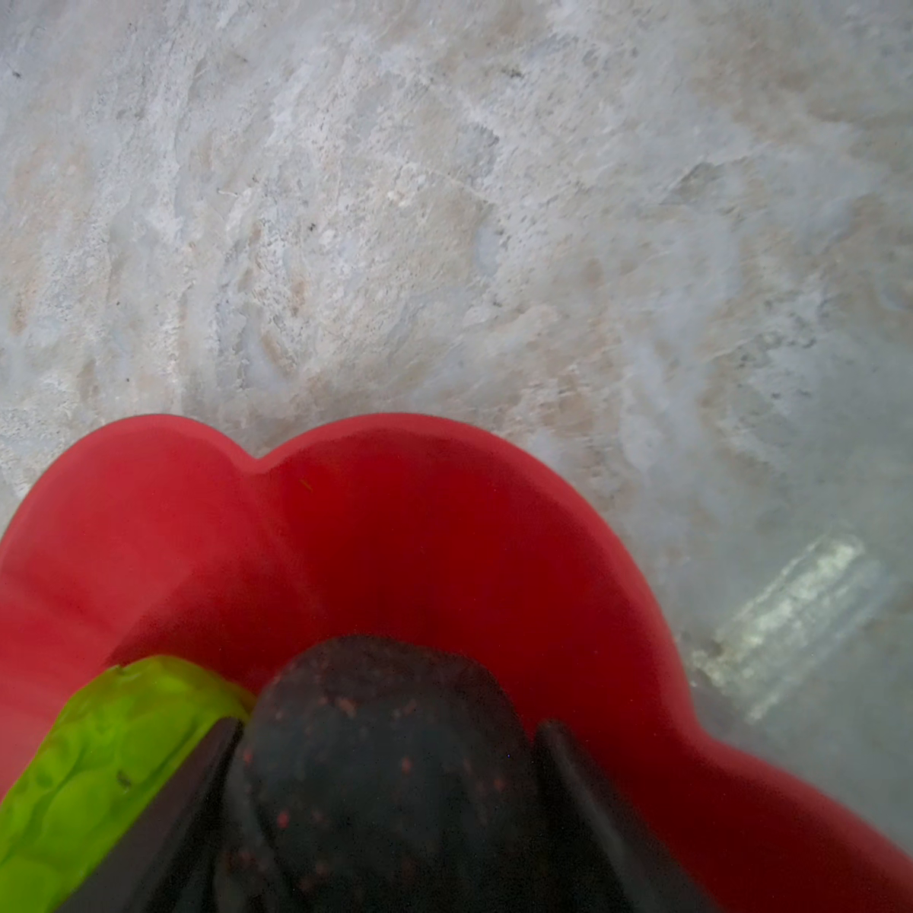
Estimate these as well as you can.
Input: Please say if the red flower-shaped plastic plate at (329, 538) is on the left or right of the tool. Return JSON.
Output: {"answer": "left"}
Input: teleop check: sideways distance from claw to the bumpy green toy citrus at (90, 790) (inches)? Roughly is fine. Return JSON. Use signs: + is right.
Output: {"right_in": -2}
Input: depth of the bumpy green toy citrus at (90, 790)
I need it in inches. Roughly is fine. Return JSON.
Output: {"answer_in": 4}
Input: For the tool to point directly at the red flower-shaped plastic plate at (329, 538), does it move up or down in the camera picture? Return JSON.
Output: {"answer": "up"}
